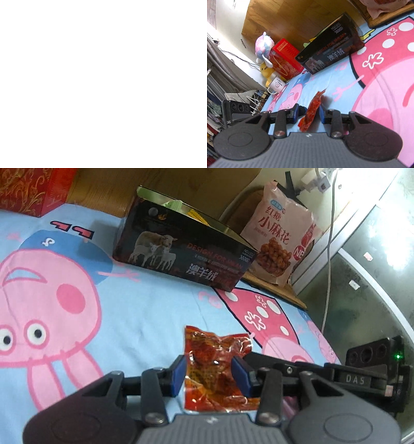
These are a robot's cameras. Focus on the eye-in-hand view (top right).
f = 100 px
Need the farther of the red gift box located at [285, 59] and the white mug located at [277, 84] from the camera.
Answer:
The white mug
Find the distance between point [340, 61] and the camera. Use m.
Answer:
0.229 metres
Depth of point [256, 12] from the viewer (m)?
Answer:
0.398 metres
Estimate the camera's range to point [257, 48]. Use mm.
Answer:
474 millimetres
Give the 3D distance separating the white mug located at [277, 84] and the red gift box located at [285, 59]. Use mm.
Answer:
188 millimetres
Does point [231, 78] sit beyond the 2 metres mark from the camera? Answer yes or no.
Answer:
No
